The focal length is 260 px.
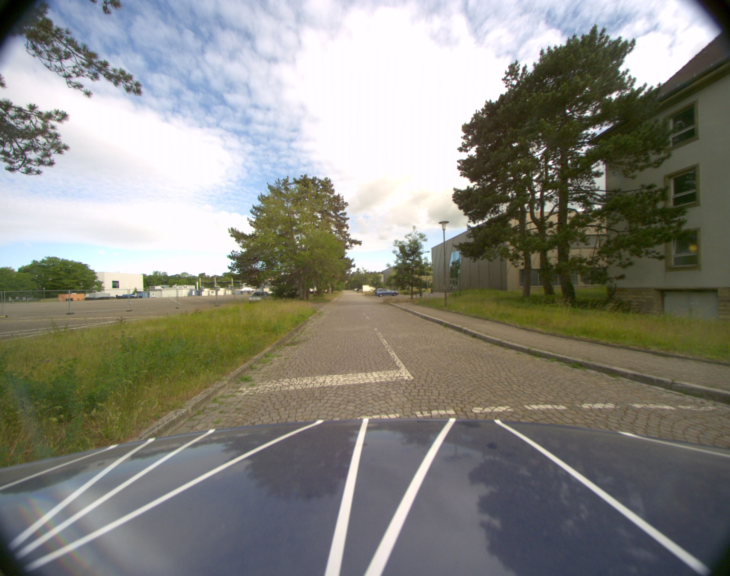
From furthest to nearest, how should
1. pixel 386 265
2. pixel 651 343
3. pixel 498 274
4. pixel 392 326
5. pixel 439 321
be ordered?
1. pixel 498 274
2. pixel 386 265
3. pixel 439 321
4. pixel 392 326
5. pixel 651 343

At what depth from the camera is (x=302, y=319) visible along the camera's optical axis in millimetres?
13139

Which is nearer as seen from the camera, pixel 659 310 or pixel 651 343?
pixel 651 343

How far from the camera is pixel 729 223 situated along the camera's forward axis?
12.7 metres

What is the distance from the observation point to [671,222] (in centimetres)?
1494

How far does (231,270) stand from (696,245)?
4285 cm

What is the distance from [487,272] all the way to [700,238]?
21.3m

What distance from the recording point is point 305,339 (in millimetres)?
9024

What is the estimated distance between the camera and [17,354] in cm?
567

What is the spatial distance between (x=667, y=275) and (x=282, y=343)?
21.9m

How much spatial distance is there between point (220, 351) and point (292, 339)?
125 inches

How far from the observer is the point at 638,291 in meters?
16.8

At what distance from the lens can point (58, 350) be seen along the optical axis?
596cm

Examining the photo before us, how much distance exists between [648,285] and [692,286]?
6.78 ft

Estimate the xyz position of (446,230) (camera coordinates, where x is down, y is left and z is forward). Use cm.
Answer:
(-373, -494, 1586)

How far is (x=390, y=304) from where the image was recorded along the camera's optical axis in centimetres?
2495

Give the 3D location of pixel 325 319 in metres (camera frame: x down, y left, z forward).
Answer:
(1.65, 2.35, 14.80)

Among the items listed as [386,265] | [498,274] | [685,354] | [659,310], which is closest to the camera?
[685,354]

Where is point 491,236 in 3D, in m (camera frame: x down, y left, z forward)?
(-3.36, -7.81, 16.02)

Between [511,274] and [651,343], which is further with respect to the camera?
[511,274]

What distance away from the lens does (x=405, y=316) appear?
50.8 feet

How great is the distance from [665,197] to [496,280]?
64.9 ft

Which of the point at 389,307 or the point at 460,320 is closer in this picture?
the point at 460,320
